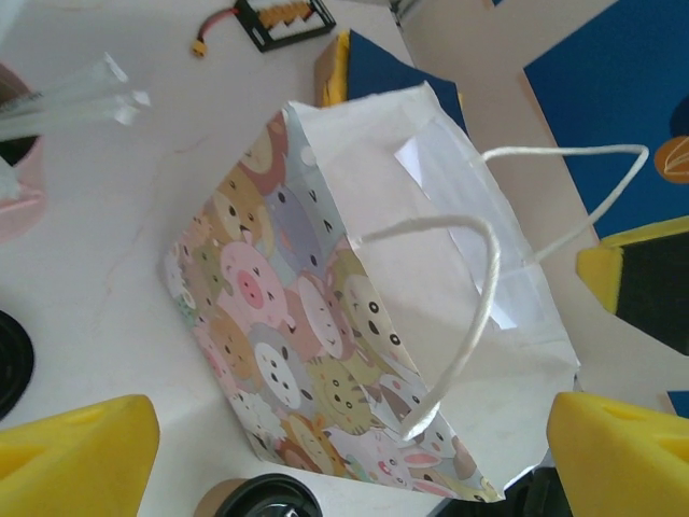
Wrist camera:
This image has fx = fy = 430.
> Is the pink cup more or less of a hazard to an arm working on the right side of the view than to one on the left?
less
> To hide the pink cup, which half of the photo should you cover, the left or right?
left
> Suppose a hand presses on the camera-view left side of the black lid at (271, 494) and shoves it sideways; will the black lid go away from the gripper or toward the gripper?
toward the gripper
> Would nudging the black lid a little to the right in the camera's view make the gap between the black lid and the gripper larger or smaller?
smaller
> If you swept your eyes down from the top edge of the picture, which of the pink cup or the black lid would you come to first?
the pink cup
